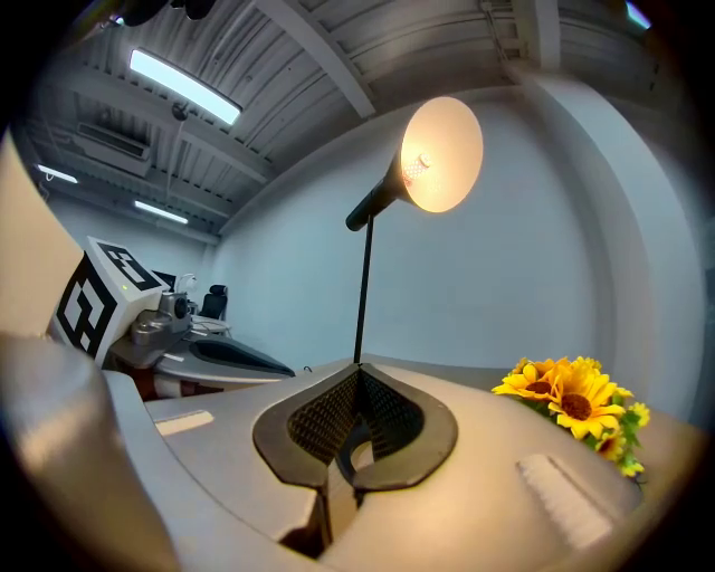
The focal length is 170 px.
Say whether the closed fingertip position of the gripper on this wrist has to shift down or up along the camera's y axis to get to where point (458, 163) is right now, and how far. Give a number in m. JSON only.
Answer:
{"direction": "up", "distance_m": 0.228}

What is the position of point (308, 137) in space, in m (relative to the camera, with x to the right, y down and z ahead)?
(-0.694, -1.993, 1.856)

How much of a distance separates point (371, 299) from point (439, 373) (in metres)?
0.574

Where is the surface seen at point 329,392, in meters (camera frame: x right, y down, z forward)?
(-0.015, 0.054, 0.073)

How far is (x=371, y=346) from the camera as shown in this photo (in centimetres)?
98.6

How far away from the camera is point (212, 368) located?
0.288 feet

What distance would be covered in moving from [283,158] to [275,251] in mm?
1705

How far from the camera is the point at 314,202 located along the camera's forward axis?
1.599m

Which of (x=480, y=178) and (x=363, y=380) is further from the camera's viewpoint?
(x=480, y=178)

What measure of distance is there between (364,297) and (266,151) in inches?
121.12

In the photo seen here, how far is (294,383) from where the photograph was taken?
0.073 m

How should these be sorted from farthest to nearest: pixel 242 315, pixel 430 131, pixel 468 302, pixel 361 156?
1. pixel 242 315
2. pixel 361 156
3. pixel 468 302
4. pixel 430 131

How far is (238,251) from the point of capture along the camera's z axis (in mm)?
2544

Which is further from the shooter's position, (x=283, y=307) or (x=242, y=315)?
(x=242, y=315)

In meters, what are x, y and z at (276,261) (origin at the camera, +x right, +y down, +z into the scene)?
(-0.918, -0.226, 1.757)

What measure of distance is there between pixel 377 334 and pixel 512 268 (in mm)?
823

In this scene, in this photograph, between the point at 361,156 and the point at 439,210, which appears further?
the point at 361,156

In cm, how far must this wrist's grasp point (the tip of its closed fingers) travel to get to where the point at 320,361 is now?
124.4

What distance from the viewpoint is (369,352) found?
986mm

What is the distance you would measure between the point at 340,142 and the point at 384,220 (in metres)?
1.300

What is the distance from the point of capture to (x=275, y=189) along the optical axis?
222.3 centimetres

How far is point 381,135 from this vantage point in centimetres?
132.2

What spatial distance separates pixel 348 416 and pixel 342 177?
1.757 meters

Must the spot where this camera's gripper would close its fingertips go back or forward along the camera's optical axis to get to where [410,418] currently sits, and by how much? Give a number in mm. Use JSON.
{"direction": "back", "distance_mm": 48}

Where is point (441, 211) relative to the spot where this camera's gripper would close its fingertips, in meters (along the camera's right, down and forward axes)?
(0.132, -0.160, 0.123)

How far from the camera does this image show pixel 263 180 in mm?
2315

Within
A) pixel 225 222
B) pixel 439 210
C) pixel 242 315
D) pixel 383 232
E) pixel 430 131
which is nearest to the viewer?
pixel 430 131
